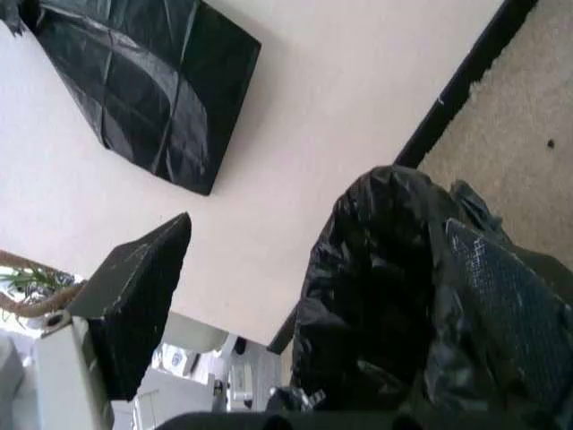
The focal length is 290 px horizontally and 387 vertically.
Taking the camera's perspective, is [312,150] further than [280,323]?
No

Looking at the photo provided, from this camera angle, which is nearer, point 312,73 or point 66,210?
point 312,73

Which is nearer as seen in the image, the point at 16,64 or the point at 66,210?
the point at 16,64

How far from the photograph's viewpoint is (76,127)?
0.60m

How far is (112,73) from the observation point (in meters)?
0.52

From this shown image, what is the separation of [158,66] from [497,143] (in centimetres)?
60.5

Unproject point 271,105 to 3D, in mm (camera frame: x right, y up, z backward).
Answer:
(-22, 169, -586)

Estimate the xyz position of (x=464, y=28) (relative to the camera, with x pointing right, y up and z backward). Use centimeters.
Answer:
(32.6, 25.4, -51.4)

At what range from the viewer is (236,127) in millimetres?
613

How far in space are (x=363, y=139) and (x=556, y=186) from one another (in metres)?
0.32

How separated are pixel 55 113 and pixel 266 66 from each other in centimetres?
43.1

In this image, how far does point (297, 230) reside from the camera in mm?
764

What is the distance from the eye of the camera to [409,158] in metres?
0.65

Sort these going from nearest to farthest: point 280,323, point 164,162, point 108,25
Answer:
point 108,25 < point 164,162 < point 280,323

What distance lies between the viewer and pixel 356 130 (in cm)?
61.8

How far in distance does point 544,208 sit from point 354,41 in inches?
13.93

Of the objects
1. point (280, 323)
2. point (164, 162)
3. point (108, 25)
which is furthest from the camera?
point (280, 323)

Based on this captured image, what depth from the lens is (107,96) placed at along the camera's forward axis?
54.4 cm

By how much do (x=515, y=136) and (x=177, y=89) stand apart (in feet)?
1.92

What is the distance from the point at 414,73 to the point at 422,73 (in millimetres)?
14

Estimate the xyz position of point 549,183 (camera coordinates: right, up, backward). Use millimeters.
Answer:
(388, 37, -417)

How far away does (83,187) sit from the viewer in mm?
675

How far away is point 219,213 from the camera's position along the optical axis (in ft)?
2.39
